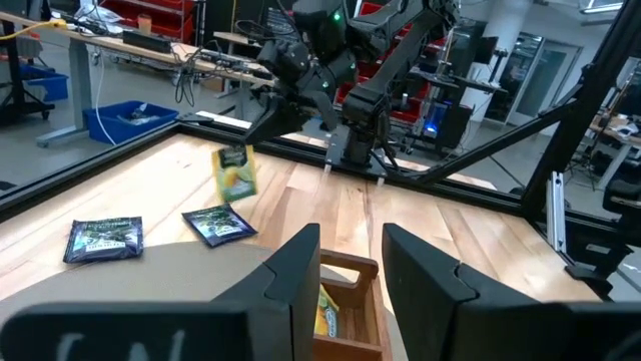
the yellow-green tea sachet near 235,172 distance from lens:
44 centimetres
side offset the yellow-green tea sachet near 235,172:
left: 13 centimetres
